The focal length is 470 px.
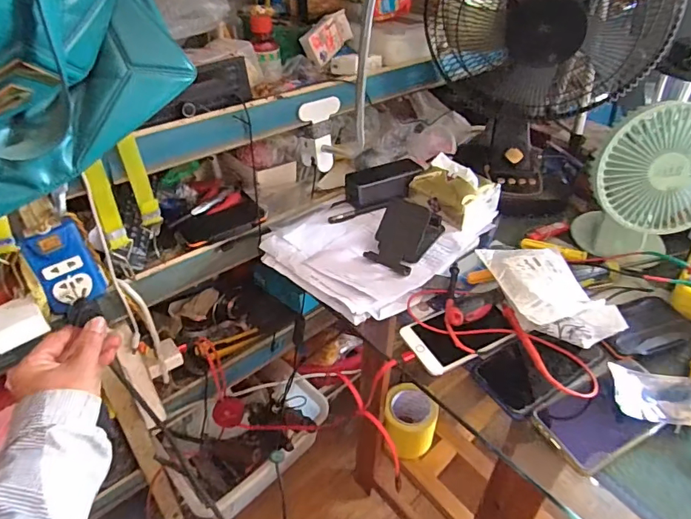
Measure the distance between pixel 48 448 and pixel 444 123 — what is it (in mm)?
883

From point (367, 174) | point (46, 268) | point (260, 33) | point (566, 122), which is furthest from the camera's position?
point (566, 122)

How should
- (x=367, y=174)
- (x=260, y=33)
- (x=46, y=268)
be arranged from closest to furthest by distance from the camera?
(x=46, y=268), (x=260, y=33), (x=367, y=174)

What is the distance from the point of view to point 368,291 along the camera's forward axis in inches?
23.46

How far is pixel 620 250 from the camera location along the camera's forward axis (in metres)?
0.705

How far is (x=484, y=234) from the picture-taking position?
0.743m

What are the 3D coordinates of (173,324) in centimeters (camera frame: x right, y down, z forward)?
(-31.1, 11.4, 88.0)

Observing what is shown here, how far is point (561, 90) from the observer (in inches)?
26.41

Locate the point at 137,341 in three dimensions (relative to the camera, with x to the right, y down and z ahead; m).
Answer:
(-0.287, 0.111, 0.677)

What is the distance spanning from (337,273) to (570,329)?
0.964 ft

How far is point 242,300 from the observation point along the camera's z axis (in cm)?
104.7

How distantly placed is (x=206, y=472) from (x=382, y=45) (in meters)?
0.868

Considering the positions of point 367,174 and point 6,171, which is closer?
point 6,171

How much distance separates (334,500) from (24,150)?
1.023 meters

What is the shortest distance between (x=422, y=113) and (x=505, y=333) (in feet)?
1.945

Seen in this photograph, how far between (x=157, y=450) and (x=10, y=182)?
628 millimetres

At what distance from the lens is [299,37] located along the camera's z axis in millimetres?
760

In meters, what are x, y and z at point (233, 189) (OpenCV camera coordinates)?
(-0.194, -0.124, 0.823)

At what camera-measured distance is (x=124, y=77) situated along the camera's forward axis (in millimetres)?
390

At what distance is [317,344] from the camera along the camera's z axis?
1049 mm

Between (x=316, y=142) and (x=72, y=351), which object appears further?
(x=316, y=142)

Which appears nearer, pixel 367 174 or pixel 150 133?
pixel 150 133

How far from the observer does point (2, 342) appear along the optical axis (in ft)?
1.713
